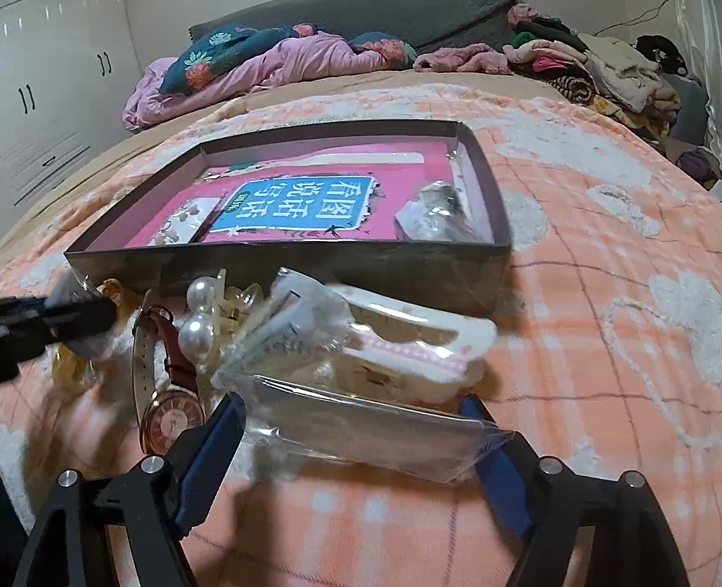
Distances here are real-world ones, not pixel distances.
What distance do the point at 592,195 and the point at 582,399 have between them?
0.21m

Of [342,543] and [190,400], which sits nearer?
[342,543]

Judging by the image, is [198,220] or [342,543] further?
[198,220]

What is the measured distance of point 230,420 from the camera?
9.1cm

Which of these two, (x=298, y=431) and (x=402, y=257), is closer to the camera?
(x=298, y=431)

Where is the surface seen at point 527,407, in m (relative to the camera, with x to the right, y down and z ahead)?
(0.067, 0.045, 0.113)

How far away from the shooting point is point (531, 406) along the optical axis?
4.42 inches

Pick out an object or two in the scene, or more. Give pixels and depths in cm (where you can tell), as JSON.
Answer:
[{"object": "flat clear plastic pouch", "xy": [371, 432]}, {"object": "red-strap watch", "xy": [171, 416], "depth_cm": 11.4}]

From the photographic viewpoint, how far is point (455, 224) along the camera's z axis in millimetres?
153

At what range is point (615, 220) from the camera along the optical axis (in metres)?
0.20

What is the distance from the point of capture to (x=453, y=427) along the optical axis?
0.08 m

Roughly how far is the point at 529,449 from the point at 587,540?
0.06 metres

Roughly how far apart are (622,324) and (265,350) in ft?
0.56

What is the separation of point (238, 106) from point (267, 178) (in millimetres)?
608

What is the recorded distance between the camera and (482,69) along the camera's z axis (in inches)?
43.12

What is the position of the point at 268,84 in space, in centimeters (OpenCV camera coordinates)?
(-41.5, -97.4, 124.7)

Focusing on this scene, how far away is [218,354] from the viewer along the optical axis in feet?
0.43

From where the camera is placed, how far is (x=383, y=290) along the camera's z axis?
5.79 inches
